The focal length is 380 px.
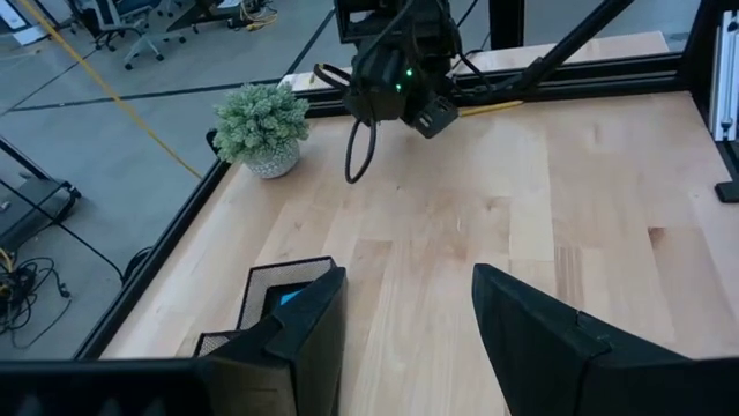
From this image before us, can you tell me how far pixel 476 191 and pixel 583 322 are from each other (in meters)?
0.448

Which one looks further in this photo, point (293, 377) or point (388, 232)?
point (388, 232)

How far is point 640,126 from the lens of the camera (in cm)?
50.5

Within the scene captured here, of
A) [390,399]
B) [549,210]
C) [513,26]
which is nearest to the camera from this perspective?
[390,399]

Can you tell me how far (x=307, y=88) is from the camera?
31.21 inches

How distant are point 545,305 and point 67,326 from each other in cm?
231.4

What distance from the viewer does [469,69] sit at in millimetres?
687

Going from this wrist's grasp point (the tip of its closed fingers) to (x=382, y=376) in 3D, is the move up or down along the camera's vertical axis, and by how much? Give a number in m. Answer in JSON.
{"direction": "down", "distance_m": 0.145}

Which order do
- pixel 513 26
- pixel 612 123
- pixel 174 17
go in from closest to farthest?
1. pixel 612 123
2. pixel 513 26
3. pixel 174 17

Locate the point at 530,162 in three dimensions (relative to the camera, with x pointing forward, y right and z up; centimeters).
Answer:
(51.2, 21.7, 6.8)

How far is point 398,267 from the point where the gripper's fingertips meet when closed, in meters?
0.348

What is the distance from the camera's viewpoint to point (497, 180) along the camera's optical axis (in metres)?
0.506

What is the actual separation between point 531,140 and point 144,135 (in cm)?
320.2

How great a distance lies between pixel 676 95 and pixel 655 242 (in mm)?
273

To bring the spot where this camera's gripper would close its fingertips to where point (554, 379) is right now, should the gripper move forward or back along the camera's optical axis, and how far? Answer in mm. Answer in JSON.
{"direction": "back", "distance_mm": 43}

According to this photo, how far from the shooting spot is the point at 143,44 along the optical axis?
4.422m

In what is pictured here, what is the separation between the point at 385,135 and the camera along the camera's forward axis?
0.637m

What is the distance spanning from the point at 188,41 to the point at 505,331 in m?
5.193

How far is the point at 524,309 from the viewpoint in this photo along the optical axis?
76 mm

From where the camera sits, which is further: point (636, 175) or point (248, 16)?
point (248, 16)

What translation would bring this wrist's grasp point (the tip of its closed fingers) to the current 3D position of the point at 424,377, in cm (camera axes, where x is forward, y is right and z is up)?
(25.2, 4.0, -14.1)

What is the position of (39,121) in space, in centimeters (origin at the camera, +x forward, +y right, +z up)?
(375.5, -337.5, 91.4)

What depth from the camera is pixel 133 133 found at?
3.026m

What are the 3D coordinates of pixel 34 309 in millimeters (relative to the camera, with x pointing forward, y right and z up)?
(1909, -1745, -500)

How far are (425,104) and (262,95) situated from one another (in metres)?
0.243

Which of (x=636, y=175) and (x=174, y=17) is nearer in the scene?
(x=636, y=175)

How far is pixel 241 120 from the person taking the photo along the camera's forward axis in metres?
0.552
